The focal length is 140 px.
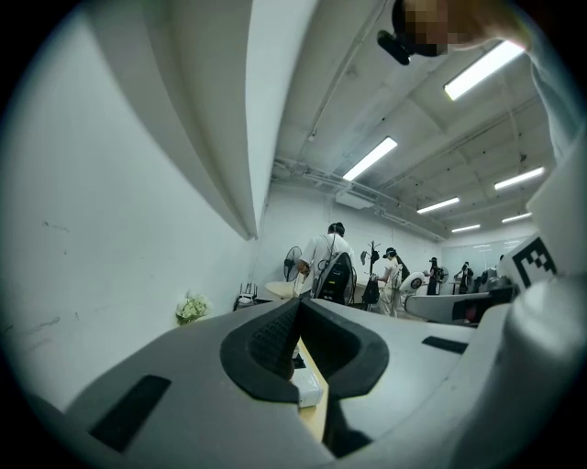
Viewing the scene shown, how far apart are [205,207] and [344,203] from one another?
3.65m

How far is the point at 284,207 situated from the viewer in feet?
11.20

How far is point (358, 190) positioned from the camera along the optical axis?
310.9 cm

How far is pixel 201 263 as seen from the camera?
57.8 centimetres

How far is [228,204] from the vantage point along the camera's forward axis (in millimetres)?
857

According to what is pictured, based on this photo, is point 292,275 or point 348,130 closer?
point 348,130

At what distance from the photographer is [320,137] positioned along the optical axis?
2.08 meters

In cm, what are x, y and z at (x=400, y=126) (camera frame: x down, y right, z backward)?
(-177.2, 174.0, -162.5)

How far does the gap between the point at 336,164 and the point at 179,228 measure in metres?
2.98

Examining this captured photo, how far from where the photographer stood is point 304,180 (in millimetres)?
3597

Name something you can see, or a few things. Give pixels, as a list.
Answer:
- stove (309, 390)

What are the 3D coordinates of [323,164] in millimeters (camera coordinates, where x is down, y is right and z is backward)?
(-1474, 594, -2751)

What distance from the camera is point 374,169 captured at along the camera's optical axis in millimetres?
2853

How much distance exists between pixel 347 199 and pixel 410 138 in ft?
6.47

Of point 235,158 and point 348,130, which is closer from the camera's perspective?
point 235,158

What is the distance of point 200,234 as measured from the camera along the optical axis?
0.53 m

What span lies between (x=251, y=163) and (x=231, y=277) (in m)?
1.26

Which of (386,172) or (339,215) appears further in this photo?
(339,215)
